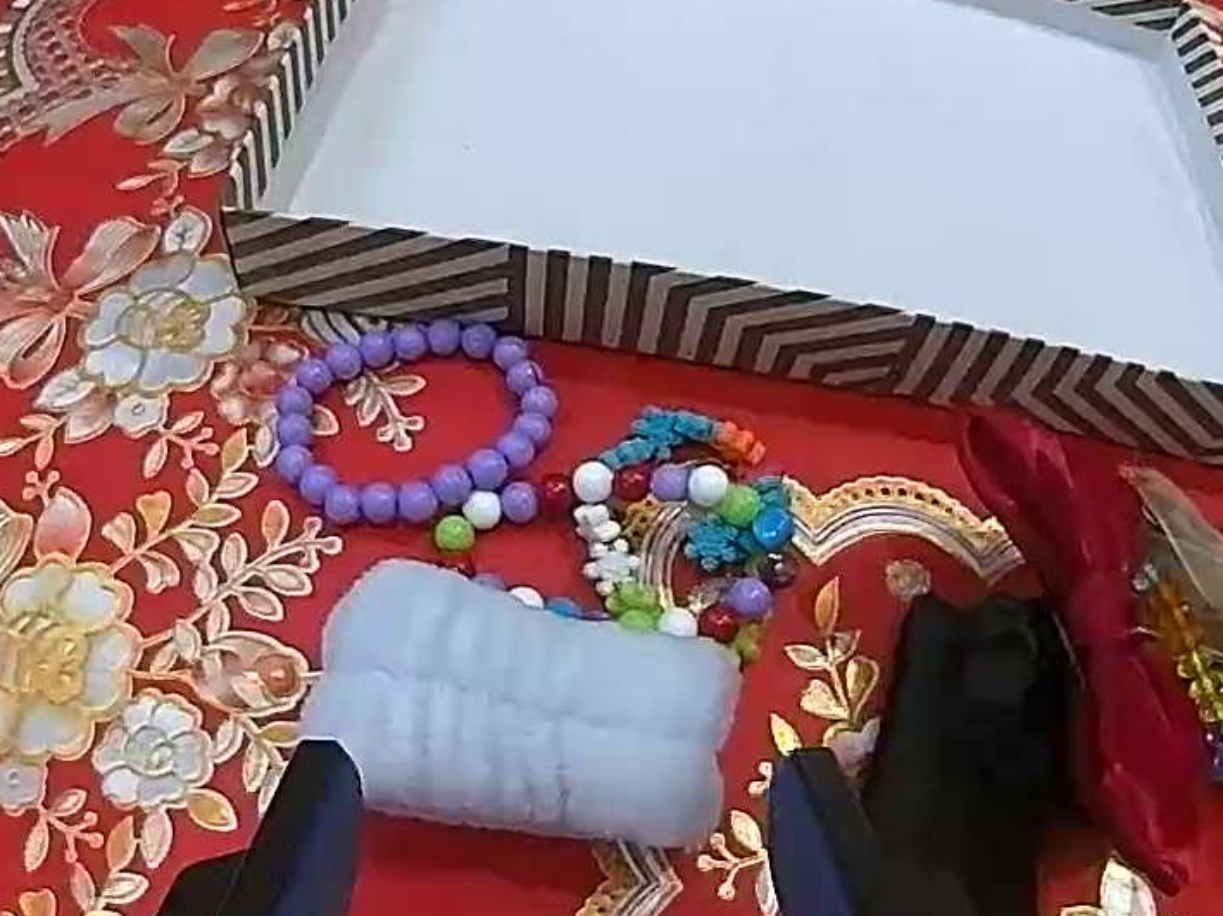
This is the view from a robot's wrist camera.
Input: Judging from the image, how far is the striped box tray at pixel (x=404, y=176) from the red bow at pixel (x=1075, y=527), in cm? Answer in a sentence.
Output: The real-world distance between the striped box tray at pixel (x=404, y=176) and the red bow at pixel (x=1075, y=527) is approximately 21.5 cm.
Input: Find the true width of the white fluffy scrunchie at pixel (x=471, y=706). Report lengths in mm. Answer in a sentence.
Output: A gripper closing on the white fluffy scrunchie at pixel (x=471, y=706) needs an opening of about 42 mm.
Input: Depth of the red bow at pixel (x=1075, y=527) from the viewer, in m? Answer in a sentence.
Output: The red bow at pixel (x=1075, y=527) sits 0.208 m from the camera.
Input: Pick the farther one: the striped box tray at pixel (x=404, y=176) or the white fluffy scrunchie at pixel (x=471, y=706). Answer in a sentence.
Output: When the striped box tray at pixel (x=404, y=176) and the white fluffy scrunchie at pixel (x=471, y=706) are compared by camera distance, the farther is the striped box tray.
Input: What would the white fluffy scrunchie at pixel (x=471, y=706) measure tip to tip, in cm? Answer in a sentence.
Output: Measured end to end, the white fluffy scrunchie at pixel (x=471, y=706) is approximately 7.8 cm.
